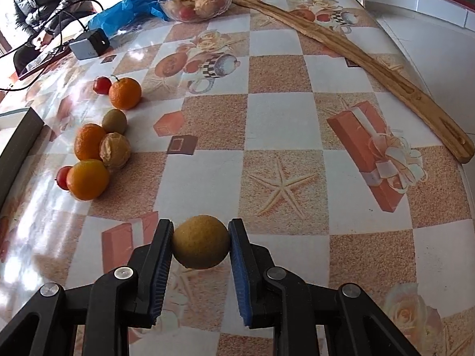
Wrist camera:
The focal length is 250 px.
> What would you say the width of the wrinkled fruit seen at column 115, row 149 is, in inches? A rough figure will do.
1
> Estimate the distance from the camera to the kiwi seen at column 114, row 121. [inches] A rough figure will do.
9
